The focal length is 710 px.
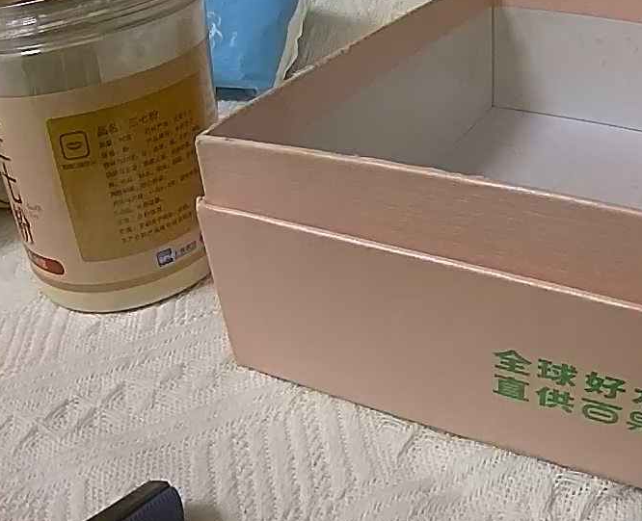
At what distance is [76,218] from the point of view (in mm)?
203

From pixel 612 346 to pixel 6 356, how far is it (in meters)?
0.17

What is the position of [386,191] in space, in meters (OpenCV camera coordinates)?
(0.012, -0.012, 0.130)

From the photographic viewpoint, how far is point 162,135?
0.671ft

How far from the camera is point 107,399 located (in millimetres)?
186

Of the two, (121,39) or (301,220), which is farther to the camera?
(121,39)

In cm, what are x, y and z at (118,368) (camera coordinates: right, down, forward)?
(-5.7, 2.9, 19.6)

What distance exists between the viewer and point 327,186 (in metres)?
0.14

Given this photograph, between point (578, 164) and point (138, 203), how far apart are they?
0.17m

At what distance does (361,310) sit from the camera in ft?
0.48

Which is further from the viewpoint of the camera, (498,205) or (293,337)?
(293,337)

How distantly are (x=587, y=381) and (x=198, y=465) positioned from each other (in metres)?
0.09

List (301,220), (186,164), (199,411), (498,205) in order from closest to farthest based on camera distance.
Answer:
(498,205), (301,220), (199,411), (186,164)

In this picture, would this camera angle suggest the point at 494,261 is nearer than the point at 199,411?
Yes

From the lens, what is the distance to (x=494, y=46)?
0.994ft

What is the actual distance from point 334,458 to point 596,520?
0.06 metres

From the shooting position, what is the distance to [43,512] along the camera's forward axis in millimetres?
154

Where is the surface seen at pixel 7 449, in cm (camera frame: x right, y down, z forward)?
(-8.2, 4.6, 17.1)

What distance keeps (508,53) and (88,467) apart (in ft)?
0.79

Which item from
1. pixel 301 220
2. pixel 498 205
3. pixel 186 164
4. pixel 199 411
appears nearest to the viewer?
pixel 498 205

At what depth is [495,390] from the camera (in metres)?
0.14

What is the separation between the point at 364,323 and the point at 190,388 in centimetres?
6.1

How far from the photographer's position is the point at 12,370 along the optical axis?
0.648ft
